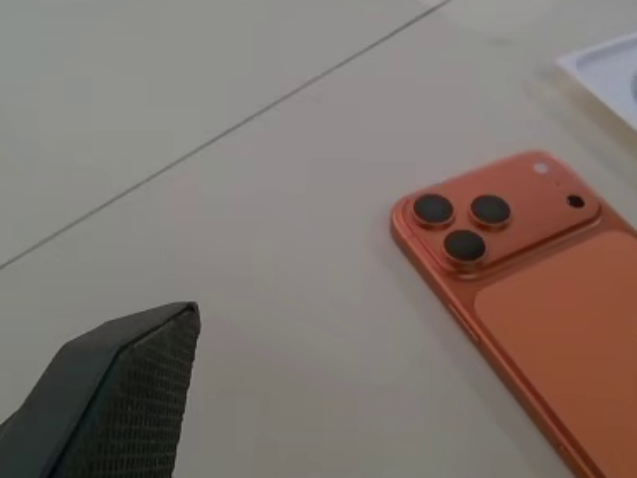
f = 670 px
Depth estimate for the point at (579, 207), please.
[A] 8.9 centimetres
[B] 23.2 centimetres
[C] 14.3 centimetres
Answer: B
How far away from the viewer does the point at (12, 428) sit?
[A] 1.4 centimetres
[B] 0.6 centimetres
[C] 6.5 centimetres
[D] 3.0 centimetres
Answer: C
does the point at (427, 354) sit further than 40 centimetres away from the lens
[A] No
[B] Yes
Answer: A
